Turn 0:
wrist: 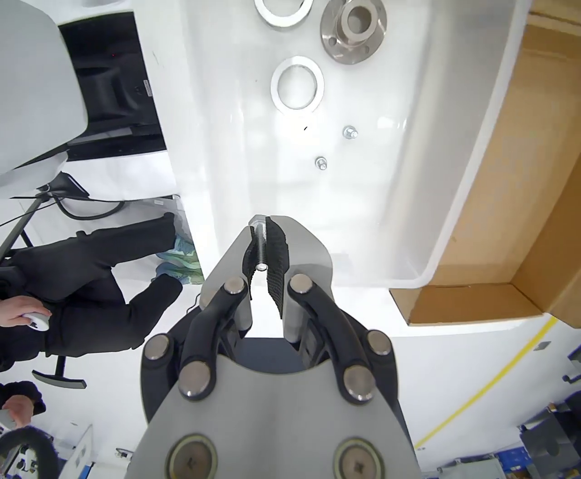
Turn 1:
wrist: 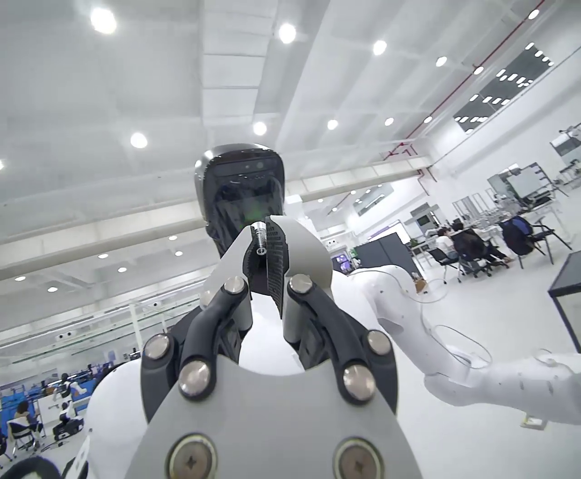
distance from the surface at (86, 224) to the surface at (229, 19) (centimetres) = 404.4
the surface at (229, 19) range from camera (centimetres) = 229.9
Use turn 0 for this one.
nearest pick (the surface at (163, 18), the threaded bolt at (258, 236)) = threaded bolt at (258, 236)
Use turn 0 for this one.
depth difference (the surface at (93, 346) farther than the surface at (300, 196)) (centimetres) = 50.6
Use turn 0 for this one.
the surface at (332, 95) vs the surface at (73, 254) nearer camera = surface at (332, 95)
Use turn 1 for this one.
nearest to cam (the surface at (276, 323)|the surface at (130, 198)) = surface at (276, 323)
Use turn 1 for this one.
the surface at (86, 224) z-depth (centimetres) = 388.8
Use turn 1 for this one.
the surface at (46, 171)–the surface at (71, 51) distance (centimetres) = 184.7
